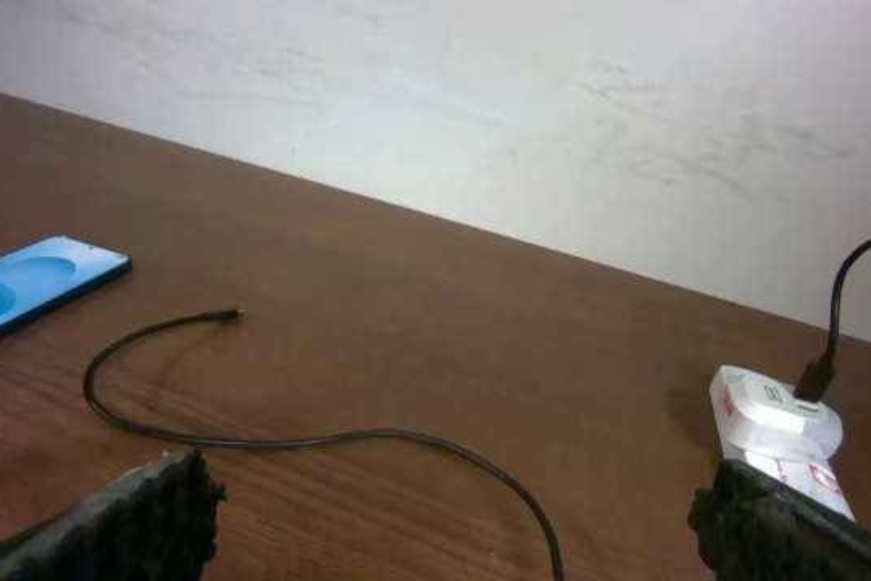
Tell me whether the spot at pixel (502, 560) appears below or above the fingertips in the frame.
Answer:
In the frame, the spot at pixel (502, 560) is below the fingertips.
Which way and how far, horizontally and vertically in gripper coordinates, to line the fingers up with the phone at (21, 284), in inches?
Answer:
In the gripper's frame, pointing the fingers straight at the phone at (21, 284) calls for a shift of 12.3 inches to the left and 3.1 inches down.
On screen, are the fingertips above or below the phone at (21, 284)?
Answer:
In the photo, the fingertips are below the phone at (21, 284).
